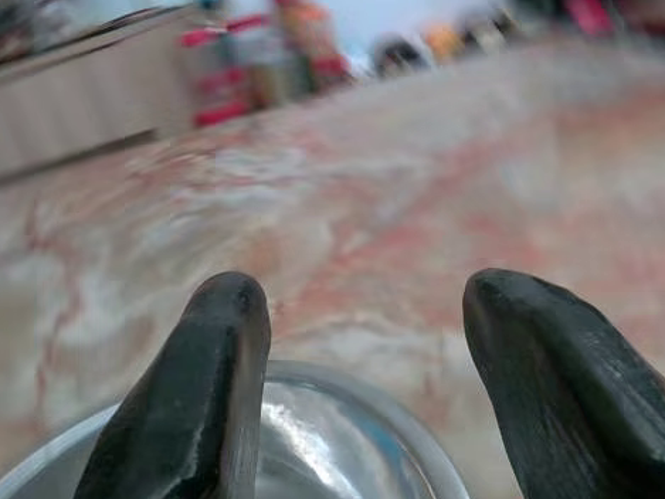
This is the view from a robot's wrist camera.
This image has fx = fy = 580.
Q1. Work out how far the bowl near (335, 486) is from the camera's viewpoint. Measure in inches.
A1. 7 inches from the camera.

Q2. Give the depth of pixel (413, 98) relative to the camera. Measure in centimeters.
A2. 72 centimeters from the camera.

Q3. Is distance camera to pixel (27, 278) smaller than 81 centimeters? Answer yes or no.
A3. Yes

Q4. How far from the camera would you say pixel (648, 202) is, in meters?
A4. 0.34 meters from the camera.

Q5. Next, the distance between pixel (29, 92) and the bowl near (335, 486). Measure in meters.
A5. Best guess: 1.02 meters.

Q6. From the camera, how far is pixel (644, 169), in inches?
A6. Close to 15 inches.

